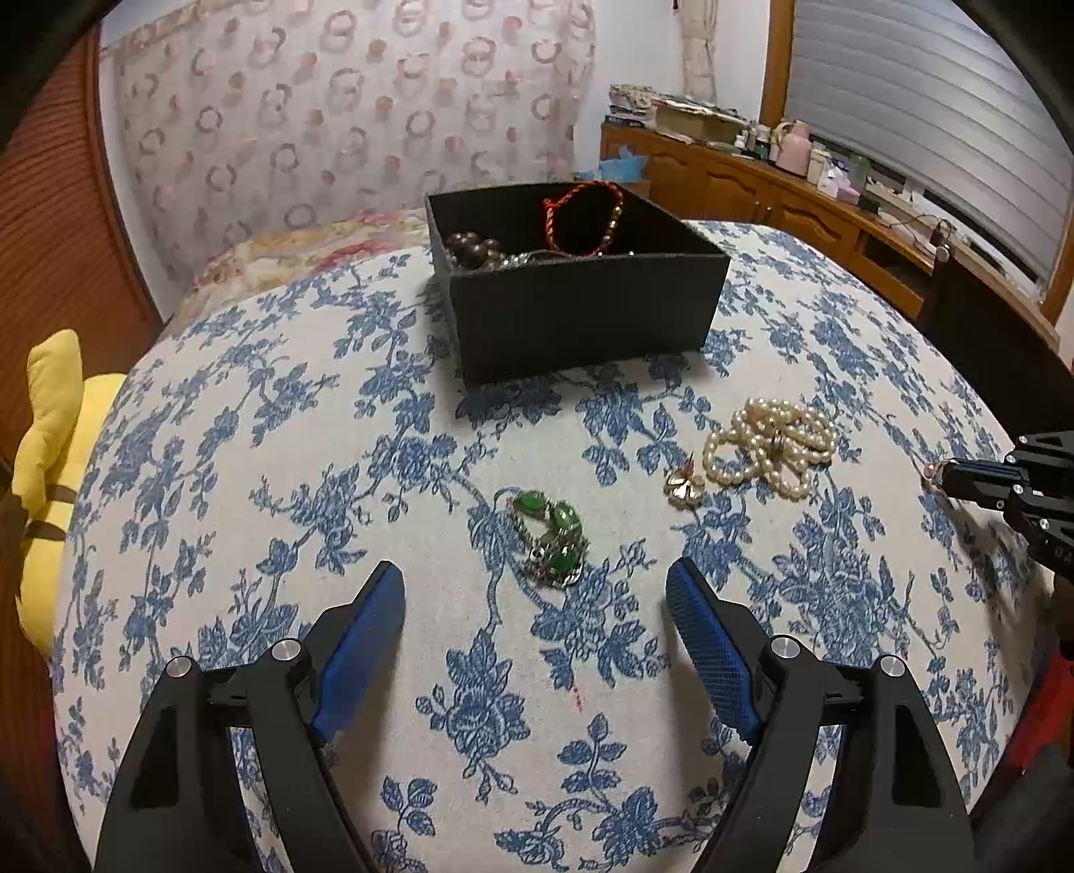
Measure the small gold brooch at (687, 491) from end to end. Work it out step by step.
Physical size ≈ 1.6 cm
Edge pixels: (676, 469), (696, 507)
Size in the image = √((696 - 676)² + (507 - 469)²) = 43 px
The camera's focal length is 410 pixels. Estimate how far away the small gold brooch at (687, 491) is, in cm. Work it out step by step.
Distance from the camera = focal length × physical size / size in the image = 410 × 1.6 / 43 = 15.3 cm
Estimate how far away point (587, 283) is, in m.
0.153
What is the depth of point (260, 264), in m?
0.895
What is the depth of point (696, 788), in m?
0.084
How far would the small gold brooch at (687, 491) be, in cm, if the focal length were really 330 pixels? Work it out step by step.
Distance from the camera = focal length × physical size / size in the image = 330 × 1.6 / 43 = 12.3 cm
